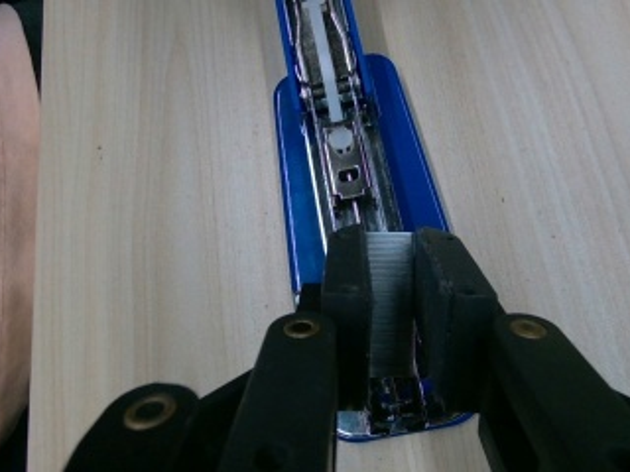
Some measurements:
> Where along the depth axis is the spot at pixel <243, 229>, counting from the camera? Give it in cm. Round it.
17
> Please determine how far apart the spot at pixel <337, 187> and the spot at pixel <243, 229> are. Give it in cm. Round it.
5
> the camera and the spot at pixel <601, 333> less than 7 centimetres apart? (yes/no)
no
